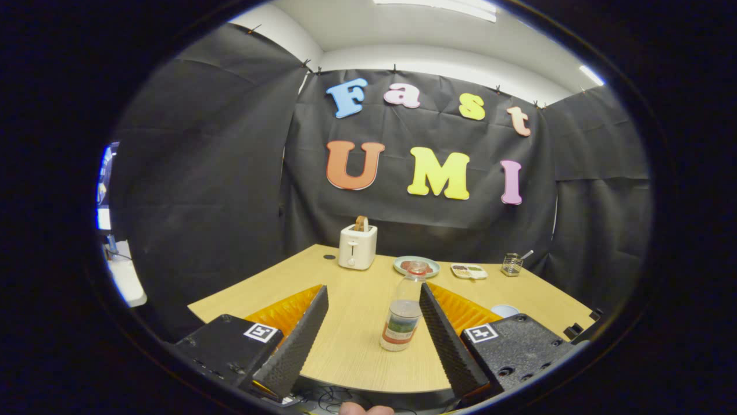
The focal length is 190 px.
Q1. Less than 400mm between the lens and the surface at 367,117? Reply YES or NO.
A1. NO

Q2. What's the camera depth reading for the surface at 396,102? Measure in millimetres. Just the number.
A2. 1043

Q3. Is the surface at 469,244 more remote from the camera than the surface at 276,286? Reply YES or NO.
A3. YES

Q4. Which is further into the scene, the surface at 311,223 or the surface at 299,287?
A4. surface at 311,223

Q5. For this image, determine the depth of the surface at 361,159. Measure in millimetres. Just the number.
A5. 1009

Q6. How far is the surface at 367,117 away from the surface at 469,244? Measure in millimetres. Just the number.
A6. 1038

